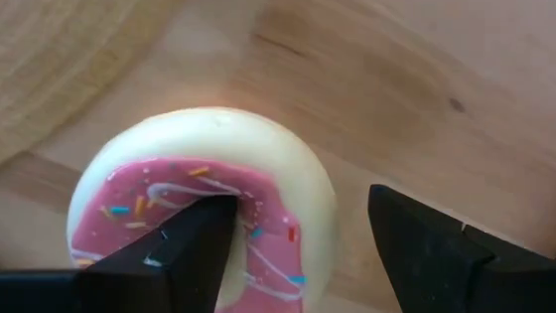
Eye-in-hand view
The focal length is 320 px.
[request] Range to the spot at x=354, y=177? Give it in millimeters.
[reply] 115 mm
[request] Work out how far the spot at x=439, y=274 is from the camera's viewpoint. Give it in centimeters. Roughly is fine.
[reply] 7 cm
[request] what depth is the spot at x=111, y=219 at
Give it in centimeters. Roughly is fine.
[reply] 9 cm
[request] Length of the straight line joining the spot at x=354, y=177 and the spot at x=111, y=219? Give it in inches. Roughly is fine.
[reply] 3 in
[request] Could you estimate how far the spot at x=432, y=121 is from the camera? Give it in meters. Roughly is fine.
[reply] 0.11 m
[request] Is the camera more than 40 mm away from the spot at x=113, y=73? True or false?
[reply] True
